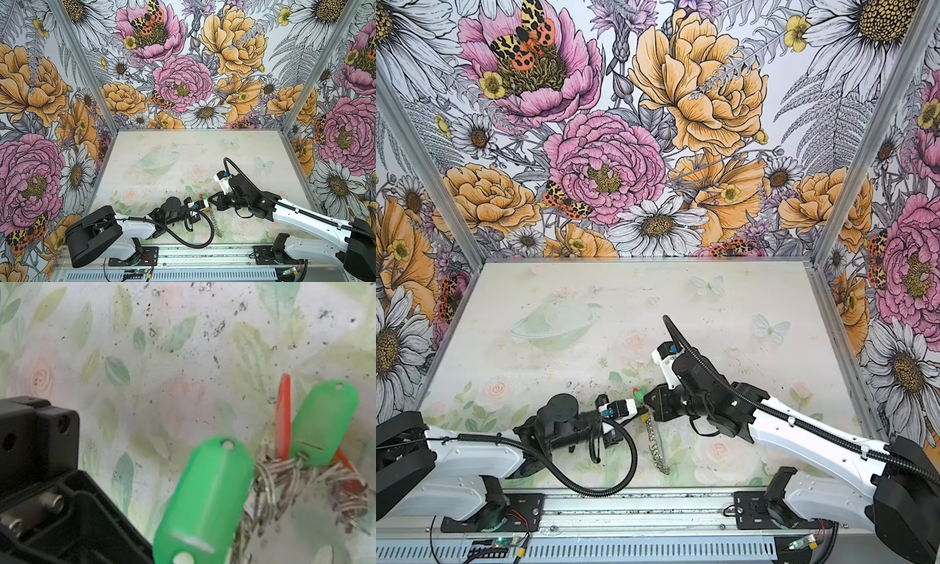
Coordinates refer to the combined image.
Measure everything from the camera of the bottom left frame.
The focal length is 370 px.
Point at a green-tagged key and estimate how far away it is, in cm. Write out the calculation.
Location: (205, 507)
Endpoints: (170, 498), (239, 520)
Apparent span = √((239 - 170)² + (520 - 498)²) = 72 px
Real span ≈ 2.3 cm
Distance = focal length × real span / apparent span = 370 × 2.3 / 72 = 11.8 cm
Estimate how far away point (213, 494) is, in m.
0.118
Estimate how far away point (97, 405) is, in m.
0.323
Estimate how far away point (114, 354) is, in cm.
32.2
